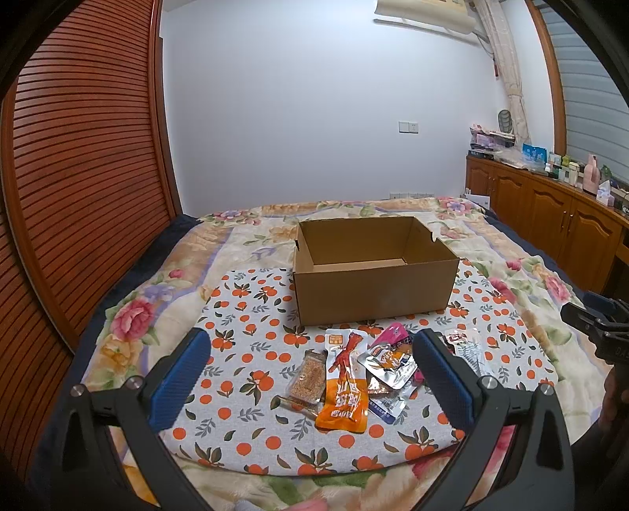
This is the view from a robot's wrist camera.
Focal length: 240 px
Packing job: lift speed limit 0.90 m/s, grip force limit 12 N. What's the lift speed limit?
The lift speed limit is 0.90 m/s.
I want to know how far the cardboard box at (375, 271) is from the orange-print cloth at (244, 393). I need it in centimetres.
28.5 cm
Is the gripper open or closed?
It's open.
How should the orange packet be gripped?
Gently, without crushing or tearing it.
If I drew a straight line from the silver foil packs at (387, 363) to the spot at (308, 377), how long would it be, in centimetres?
11.8 cm
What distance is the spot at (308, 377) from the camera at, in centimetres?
32.3 cm
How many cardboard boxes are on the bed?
Just one.
